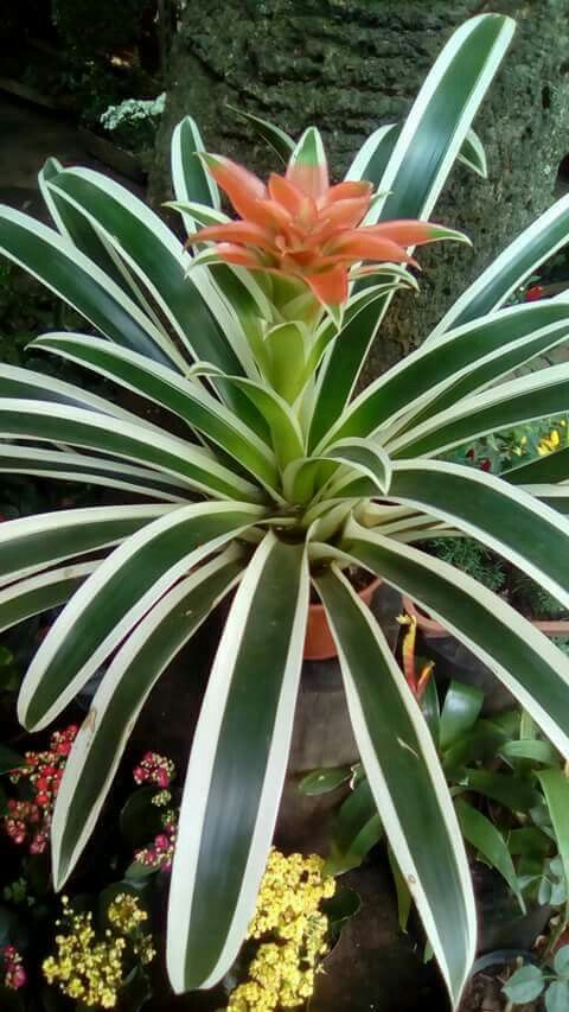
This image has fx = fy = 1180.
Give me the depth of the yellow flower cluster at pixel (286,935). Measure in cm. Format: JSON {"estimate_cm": 99.4}
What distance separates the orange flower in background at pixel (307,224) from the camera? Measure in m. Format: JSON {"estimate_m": 0.813}
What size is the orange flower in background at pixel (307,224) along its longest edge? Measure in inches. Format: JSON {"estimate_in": 7.0}
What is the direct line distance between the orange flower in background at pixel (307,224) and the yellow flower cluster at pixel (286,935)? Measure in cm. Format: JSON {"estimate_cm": 58.5}
